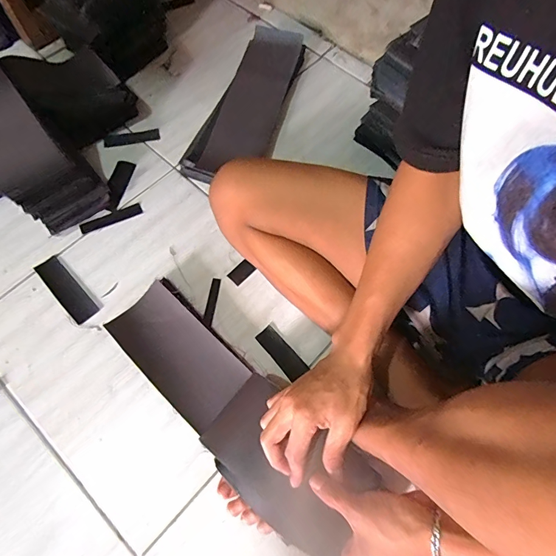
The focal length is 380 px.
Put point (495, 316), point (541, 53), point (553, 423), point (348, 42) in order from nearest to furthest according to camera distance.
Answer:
point (553, 423)
point (541, 53)
point (495, 316)
point (348, 42)

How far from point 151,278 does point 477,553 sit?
49.5 centimetres

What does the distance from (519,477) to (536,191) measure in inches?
6.54

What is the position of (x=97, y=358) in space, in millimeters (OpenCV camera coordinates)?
(-250, 112, 533)

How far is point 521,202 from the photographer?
24.9cm

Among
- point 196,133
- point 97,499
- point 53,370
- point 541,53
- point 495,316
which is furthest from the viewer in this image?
point 196,133

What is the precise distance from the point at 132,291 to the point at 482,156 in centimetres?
48.0

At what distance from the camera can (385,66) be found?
54.4cm

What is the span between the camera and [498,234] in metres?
0.28

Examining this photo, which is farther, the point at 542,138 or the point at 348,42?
the point at 348,42

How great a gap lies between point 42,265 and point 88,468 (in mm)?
305

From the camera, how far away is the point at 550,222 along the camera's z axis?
23.0 cm

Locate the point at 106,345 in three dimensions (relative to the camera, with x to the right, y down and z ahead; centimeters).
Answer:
(-24.0, 9.5, 53.8)

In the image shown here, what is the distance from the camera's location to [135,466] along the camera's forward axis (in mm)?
483

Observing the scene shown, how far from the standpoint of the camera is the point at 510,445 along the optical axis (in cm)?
18.3

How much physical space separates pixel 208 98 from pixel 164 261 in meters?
0.35

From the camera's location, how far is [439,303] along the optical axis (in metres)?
0.46

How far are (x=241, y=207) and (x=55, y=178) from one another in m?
0.32

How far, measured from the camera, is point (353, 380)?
0.38 metres

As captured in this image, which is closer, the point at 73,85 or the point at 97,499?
the point at 97,499

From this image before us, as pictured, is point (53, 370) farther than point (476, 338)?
Yes

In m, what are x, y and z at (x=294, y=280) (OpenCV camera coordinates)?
(0.022, 0.003, 0.515)

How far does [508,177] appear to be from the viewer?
25.8 cm
